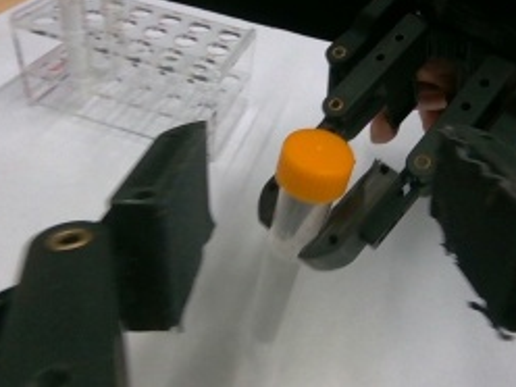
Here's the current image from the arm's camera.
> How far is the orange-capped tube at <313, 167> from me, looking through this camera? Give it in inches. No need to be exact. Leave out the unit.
5
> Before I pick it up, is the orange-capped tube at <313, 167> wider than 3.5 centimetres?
No
